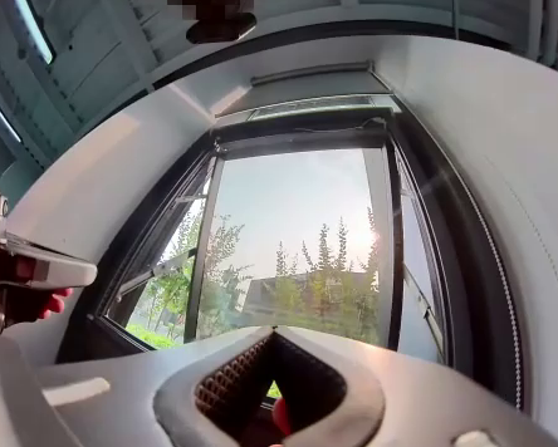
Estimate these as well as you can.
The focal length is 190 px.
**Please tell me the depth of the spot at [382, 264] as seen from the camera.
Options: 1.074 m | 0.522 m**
0.522 m

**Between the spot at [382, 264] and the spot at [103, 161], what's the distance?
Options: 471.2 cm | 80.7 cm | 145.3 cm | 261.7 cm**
80.7 cm

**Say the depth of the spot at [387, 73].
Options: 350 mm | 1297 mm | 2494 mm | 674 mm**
674 mm

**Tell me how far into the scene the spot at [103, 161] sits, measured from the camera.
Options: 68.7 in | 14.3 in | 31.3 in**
14.3 in

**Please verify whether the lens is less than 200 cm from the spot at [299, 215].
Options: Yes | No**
Yes

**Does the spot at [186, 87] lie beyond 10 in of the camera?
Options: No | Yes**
Yes

